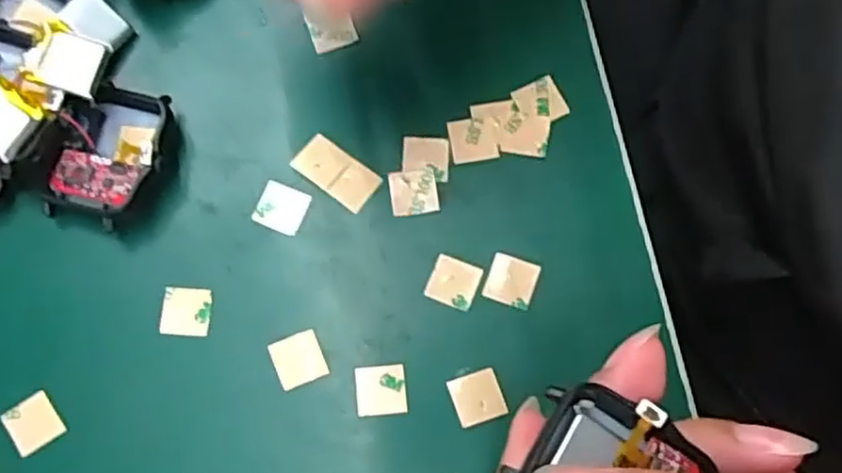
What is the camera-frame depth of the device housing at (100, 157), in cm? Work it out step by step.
Edges: (143, 93), (107, 231)
True size across the line of sight ≈ 4.6 cm
Apparent size = √((143 - 107)² + (231 - 93)²) = 143 px
Focal length ≈ 700 px
Distance = focal length × true size / apparent size = 700 × 4.6 / 143 = 22.5 cm
